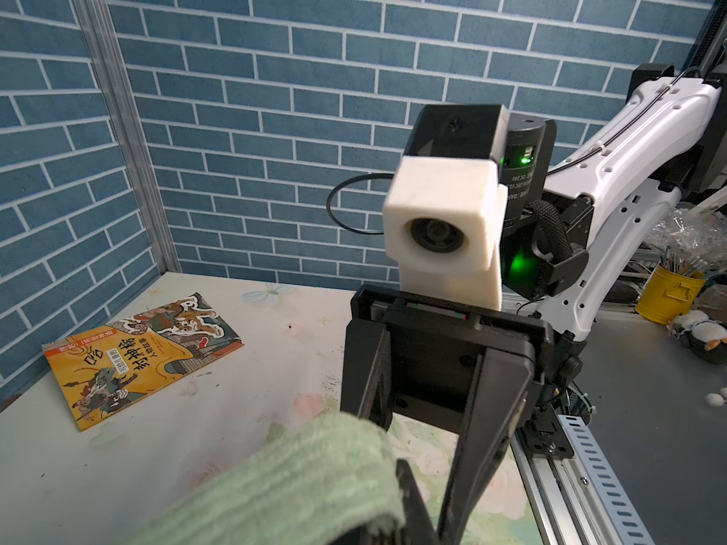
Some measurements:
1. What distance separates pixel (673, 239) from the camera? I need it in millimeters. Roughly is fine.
605
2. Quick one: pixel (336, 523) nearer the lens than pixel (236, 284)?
Yes
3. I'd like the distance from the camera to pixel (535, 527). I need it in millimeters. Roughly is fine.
337
